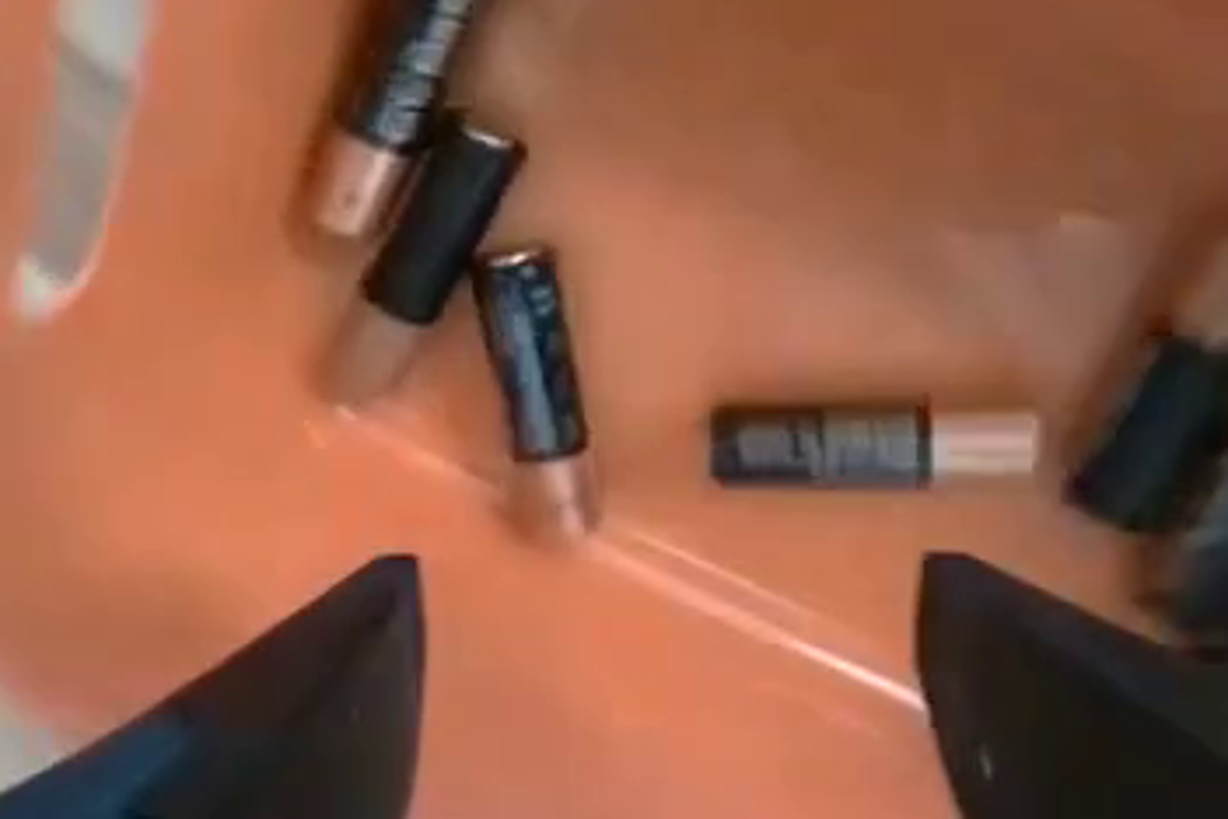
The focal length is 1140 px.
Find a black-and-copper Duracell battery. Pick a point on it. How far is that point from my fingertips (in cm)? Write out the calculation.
Where the fingertips would meet: pixel (684, 599), depth: about 10.9 cm
Black-and-copper Duracell battery: pixel (397, 92), depth: about 16.1 cm
Ahead = object depth - fingertip depth = 16.1 - 10.9 = 5.2 cm
Right of the fingertips: about -3.6 cm
Down from the fingertips: about -6.3 cm
Distance = sqrt(ahead^2 + right^2 + down^2) = sqrt(5.2^2 + (-3.6)^2 + (-6.3)^2) = 8.9 cm
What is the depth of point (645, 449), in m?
0.189
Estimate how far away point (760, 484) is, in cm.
18.3
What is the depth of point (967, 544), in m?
0.184
